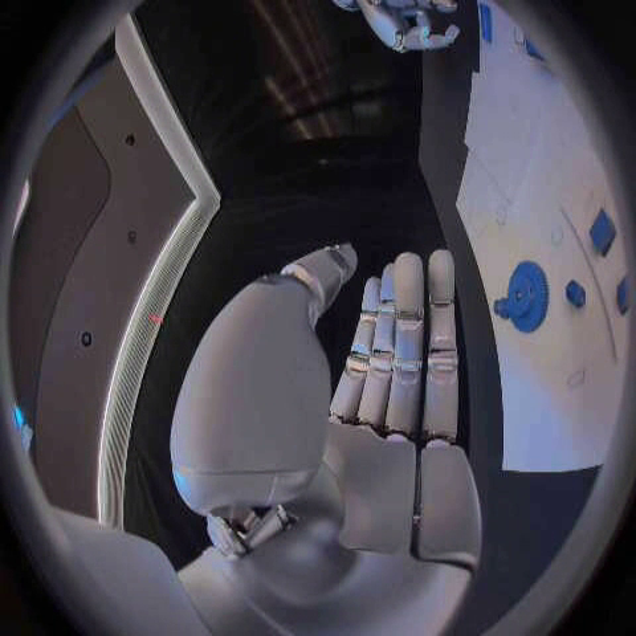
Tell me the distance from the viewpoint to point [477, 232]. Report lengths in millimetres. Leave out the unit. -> 234
